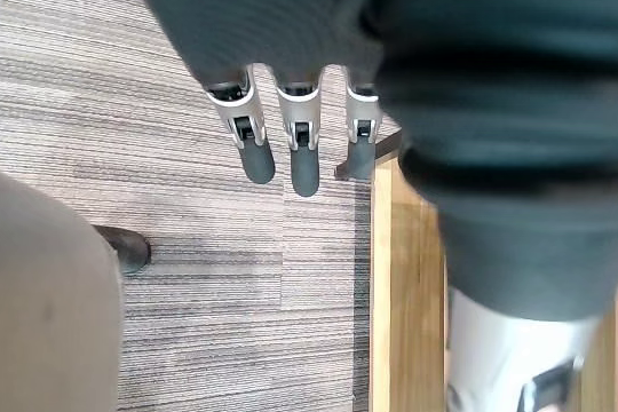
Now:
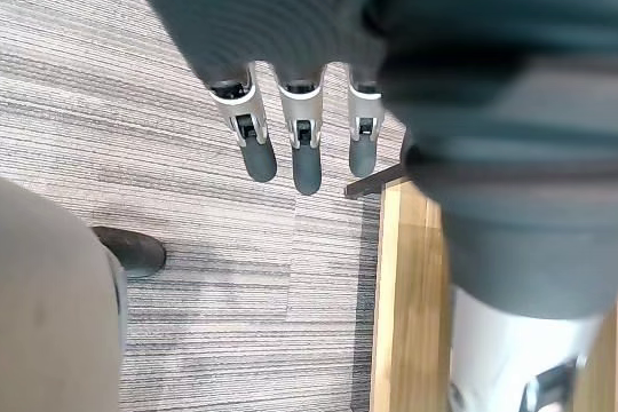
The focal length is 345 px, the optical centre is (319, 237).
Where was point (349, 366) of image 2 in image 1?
[349, 352]
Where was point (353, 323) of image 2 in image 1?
[351, 308]
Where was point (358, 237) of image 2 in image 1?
[352, 220]
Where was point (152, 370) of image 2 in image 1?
[146, 365]
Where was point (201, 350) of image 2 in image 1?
[195, 344]
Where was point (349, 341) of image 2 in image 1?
[348, 327]
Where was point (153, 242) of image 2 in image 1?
[136, 236]
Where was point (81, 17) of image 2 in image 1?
[42, 8]
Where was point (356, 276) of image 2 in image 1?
[352, 260]
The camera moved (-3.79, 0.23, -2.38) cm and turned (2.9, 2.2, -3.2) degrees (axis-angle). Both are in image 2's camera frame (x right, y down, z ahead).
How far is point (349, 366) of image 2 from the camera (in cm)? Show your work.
Match in image 1: (349, 352)
Lens distortion: small
Without the rotation = (349, 352) rotated by (-2.9, -2.2, 3.2) degrees = (329, 373)
Parallax in x = 329 - 349 = -20 px
Pixels from centre = 329 - 319 = 10 px
Depth = (focal length * move right - pixels from centre * move ahead) / parallax = (345 * (-3.79) - 10 * (-2.38)) / (-20) = (-1307.55 - (-23.8)) / (-20) = -1283.75 / (-20) = 64.2 cm
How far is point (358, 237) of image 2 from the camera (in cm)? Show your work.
Match in image 1: (352, 220)
Lens distortion: small
Without the rotation = (352, 220) rotated by (-2.9, -2.2, 3.2) degrees = (339, 239)
Parallax in x = 339 - 358 = -19 px
Pixels from centre = 339 - 319 = 20 px
Depth = (focal length * move right - pixels from centre * move ahead) / parallax = (345 * (-3.79) - 20 * (-2.38)) / (-19) = (-1307.55 - (-47.6)) / (-19) = -1259.95 / (-19) = 66.3 cm
